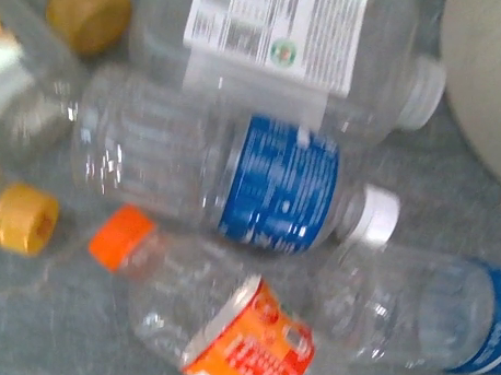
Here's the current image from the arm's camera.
Which of these is tinier in real life, the orange cap at 128,226 or the blue-labelled bottle at 264,182?
the orange cap
I need the orange cap at 128,226 at the blue-labelled bottle at 264,182. Do I move it left or right in the picture?
right
I need the white barcode label at 295,35 at the orange cap at 128,226. Do I move it left or right in the picture?
left
Vertical direction only, in the image: which way is the orange cap at 128,226 from the white barcode label at 295,35, up or down?
down
From the white barcode label at 295,35, is the blue-labelled bottle at 264,182 down or up in the frame?
down
